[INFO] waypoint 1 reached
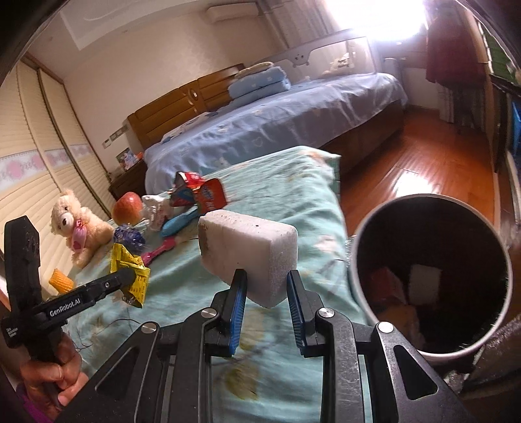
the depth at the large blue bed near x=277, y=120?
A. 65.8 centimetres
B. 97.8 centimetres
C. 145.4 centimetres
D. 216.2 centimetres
A.
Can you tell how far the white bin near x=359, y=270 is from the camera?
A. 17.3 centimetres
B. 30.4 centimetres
A.
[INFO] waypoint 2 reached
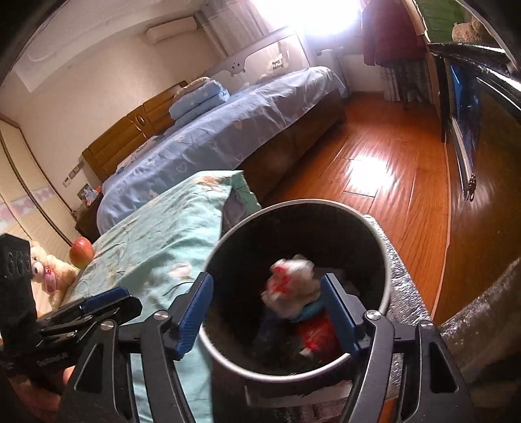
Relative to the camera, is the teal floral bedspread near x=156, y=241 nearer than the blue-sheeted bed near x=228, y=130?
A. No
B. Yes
B.
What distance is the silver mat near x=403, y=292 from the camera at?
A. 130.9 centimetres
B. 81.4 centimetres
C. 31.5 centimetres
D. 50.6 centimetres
C.
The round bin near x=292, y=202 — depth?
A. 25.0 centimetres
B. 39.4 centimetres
A.
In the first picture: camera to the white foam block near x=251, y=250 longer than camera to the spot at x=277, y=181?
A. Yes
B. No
B.
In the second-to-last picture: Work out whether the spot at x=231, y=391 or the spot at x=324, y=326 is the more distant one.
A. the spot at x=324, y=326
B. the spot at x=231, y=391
B.
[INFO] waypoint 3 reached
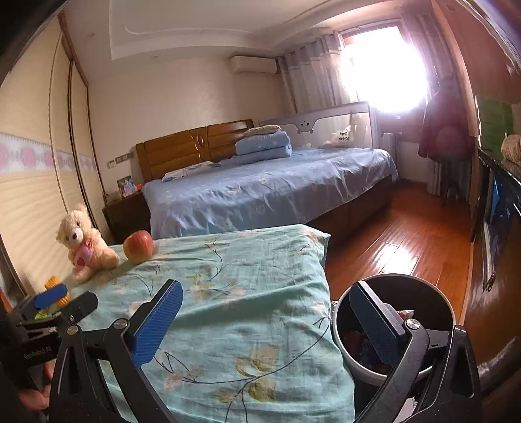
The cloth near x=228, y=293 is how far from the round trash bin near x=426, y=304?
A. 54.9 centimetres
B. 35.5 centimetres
B.
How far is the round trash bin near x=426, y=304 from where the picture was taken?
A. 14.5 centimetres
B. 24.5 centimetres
B.
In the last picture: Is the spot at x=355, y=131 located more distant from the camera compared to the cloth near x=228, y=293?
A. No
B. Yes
B.
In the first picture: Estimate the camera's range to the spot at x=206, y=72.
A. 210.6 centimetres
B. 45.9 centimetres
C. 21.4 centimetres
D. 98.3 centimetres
A.
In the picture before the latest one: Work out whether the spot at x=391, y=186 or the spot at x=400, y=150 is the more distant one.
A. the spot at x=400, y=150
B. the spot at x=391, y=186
A.
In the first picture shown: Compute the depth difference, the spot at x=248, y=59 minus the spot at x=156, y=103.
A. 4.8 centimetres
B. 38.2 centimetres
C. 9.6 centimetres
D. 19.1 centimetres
B.
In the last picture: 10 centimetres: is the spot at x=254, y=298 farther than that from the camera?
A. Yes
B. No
A.
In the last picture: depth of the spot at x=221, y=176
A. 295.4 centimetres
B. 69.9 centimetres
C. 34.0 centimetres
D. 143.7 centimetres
D.
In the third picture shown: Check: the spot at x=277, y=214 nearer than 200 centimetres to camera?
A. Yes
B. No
A.
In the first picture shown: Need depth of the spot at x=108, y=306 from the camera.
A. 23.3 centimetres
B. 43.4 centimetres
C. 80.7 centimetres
A.
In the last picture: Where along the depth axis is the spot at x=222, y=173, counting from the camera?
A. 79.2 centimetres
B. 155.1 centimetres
B.
